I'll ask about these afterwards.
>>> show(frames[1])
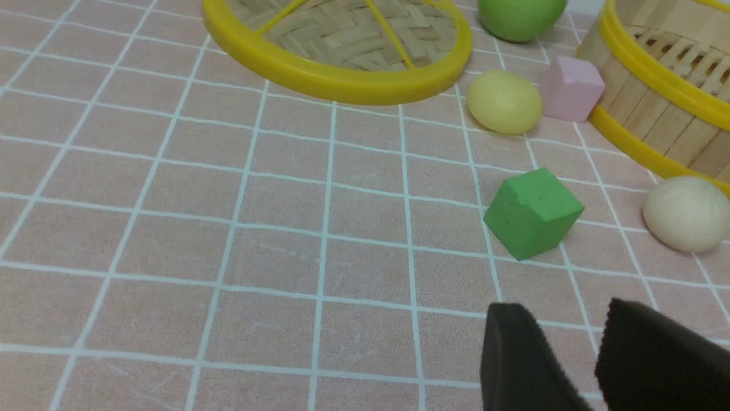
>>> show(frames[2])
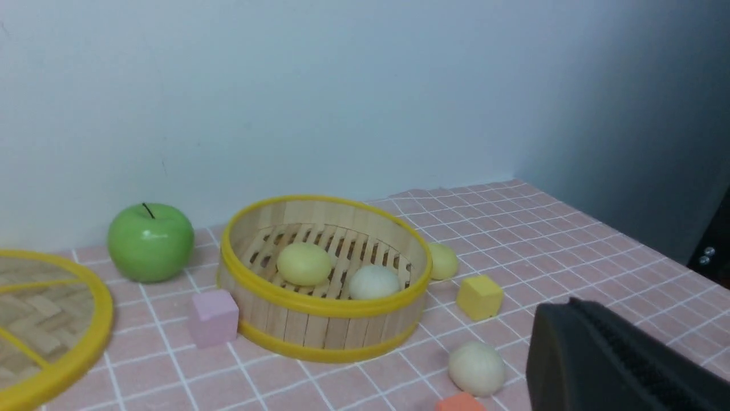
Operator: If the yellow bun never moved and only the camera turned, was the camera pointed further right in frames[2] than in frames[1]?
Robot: Yes
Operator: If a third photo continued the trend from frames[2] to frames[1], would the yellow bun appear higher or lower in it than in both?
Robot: Higher
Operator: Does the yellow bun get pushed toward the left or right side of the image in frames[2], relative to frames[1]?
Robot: Left
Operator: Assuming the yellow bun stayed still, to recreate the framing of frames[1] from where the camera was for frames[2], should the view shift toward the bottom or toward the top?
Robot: Toward the bottom
